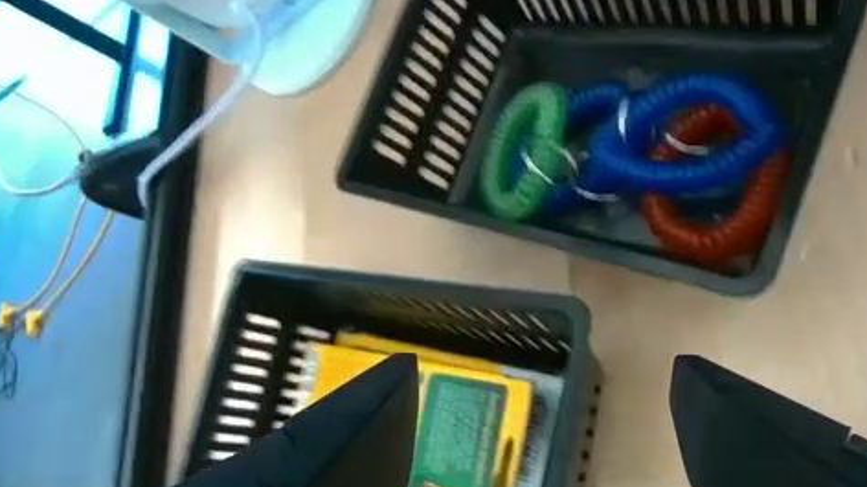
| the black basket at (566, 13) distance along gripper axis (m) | 0.17 |
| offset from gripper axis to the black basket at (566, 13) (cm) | right by 2; up by 7 |
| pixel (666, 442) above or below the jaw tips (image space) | below |
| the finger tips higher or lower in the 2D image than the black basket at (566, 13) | lower |
